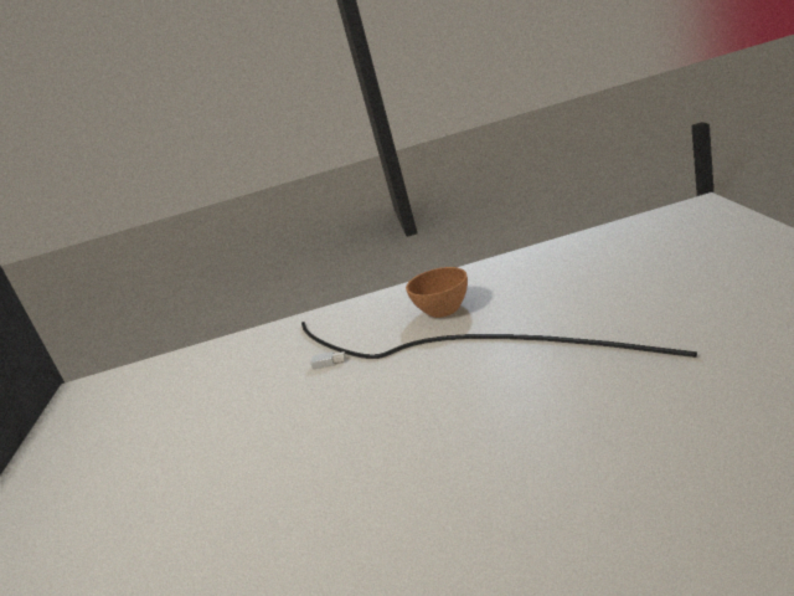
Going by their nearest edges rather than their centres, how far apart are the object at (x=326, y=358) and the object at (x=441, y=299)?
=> 11.5 centimetres
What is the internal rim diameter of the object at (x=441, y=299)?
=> 7.9 centimetres
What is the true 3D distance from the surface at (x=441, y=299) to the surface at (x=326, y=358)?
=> 16.7 centimetres
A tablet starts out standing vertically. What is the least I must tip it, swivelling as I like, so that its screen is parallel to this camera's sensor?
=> 24 degrees
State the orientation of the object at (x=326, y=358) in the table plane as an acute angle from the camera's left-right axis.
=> 5 degrees
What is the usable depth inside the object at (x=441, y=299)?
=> 4.1 centimetres
